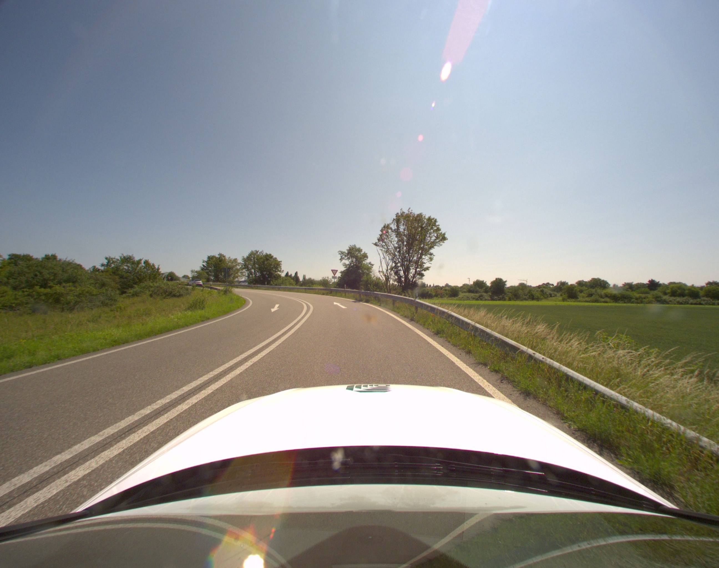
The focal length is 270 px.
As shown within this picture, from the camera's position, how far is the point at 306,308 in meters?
16.2

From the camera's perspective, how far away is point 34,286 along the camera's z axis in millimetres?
21340

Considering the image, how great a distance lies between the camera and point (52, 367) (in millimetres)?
5421

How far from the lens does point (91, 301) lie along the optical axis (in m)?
23.3

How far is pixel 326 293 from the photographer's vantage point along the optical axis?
31183mm

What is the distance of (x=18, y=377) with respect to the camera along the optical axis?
4.87 meters

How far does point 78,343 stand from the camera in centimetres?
767

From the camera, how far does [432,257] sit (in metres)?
24.0

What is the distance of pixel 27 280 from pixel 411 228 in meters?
31.6

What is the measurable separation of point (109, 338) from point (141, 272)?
46.6 metres

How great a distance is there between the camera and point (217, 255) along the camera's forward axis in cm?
6841

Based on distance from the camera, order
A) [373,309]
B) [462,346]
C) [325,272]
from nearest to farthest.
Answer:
[462,346] < [373,309] < [325,272]

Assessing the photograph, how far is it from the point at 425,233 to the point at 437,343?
18592 millimetres

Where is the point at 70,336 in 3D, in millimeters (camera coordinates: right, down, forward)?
(-8843, 1609, 8102)

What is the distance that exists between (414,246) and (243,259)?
45698 millimetres

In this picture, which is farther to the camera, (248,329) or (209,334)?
(248,329)

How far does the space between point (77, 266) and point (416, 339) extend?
30.2 m

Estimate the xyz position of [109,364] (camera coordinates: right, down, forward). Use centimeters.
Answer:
(-511, 164, 541)

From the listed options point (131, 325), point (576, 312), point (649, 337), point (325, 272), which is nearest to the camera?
point (131, 325)

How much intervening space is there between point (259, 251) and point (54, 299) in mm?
42960

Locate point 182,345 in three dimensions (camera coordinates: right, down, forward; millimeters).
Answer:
(-4731, 1625, 6977)

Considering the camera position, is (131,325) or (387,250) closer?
(131,325)

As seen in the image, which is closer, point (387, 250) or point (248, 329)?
point (248, 329)
